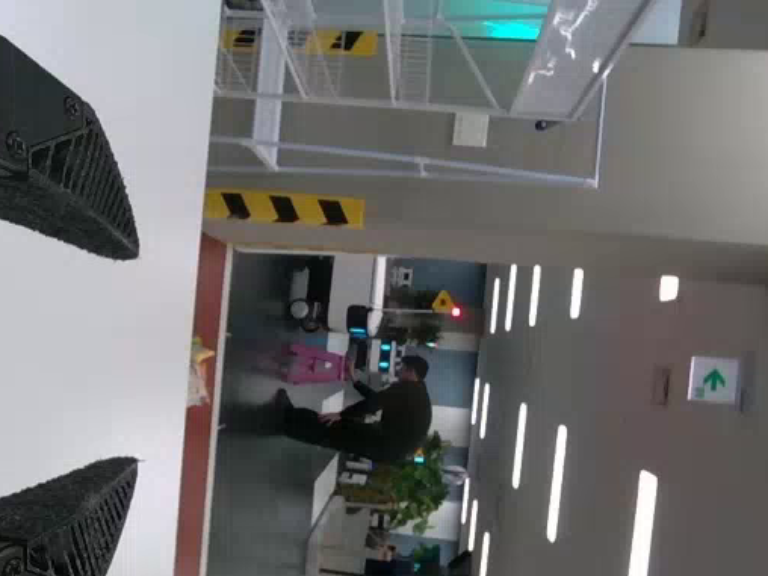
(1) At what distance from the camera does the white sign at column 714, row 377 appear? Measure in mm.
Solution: 2952 millimeters
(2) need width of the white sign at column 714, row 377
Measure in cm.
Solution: 23.3 centimeters
